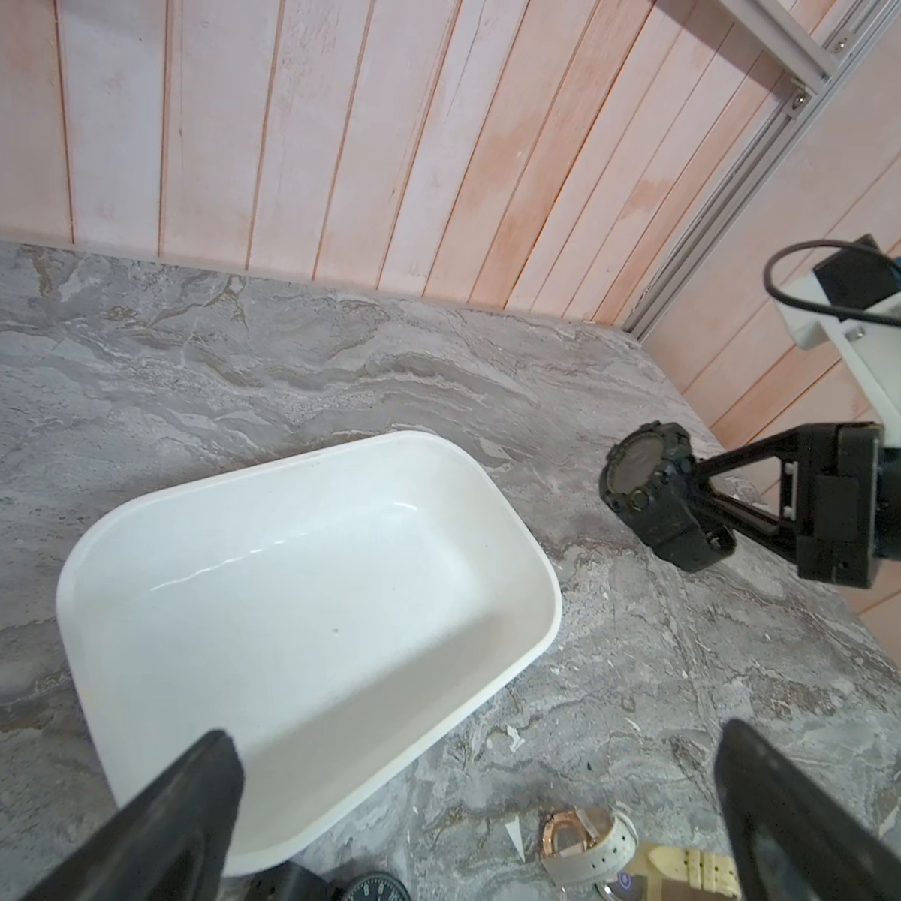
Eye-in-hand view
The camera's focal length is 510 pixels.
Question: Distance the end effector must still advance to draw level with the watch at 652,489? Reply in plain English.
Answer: Only counting the approach direction, the watch at 652,489 is forward of the fingertip plane by 6.5 inches.

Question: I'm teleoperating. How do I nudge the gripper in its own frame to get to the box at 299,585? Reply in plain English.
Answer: The fingertips will meet the box at 299,585 after a gripper-frame move of 4.3 inches to the left, 4.5 inches down and 7.1 inches forward.

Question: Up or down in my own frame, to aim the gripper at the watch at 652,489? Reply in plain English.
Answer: In the gripper's own frame, pointing straight at the watch at 652,489 requires the gripper to move down.

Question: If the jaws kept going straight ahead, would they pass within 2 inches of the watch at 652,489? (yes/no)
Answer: no

